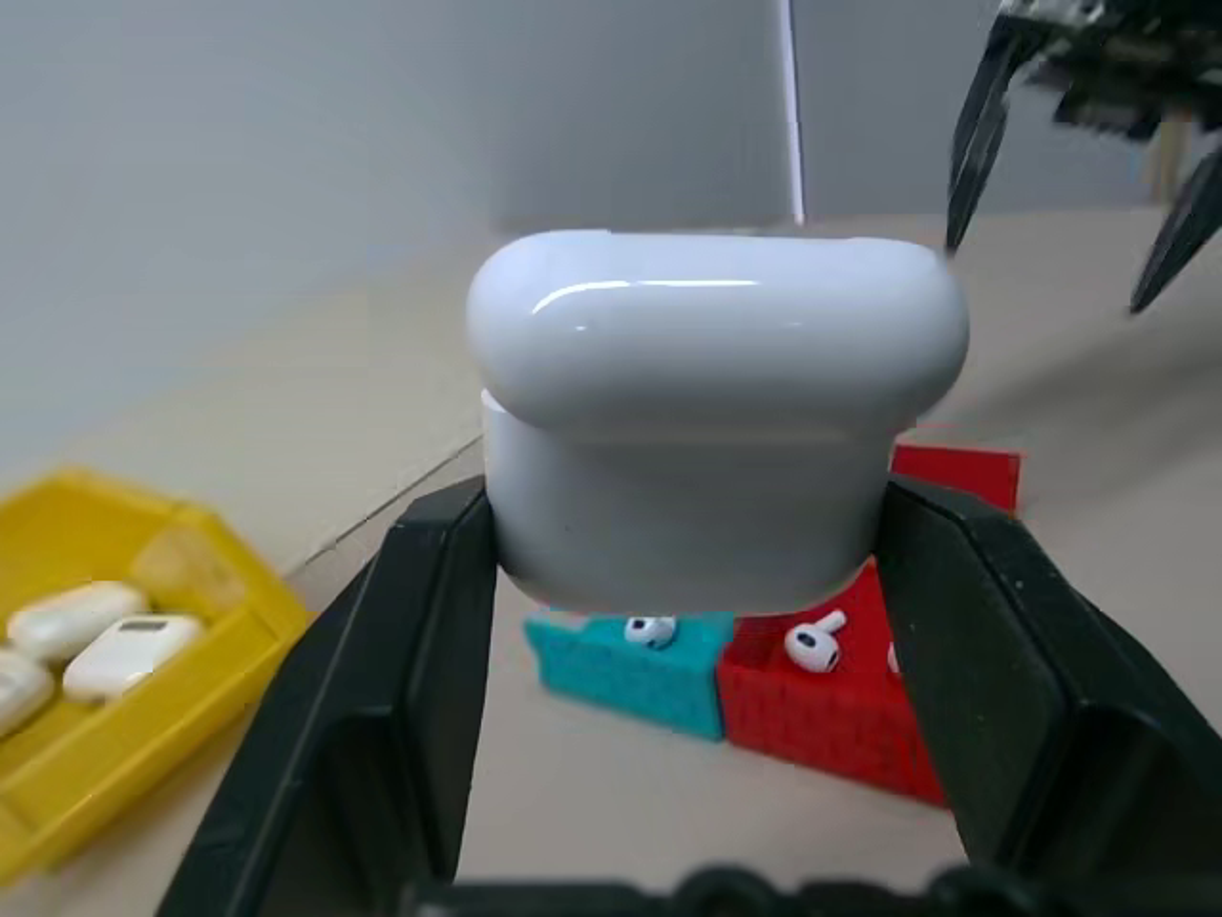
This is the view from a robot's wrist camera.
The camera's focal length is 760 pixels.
the small glossy white rounded case located at <701, 396> real width - 46 mm
the earbud located at <812, 648> vs the small glossy white rounded case located at <701, 396> nearer - the small glossy white rounded case
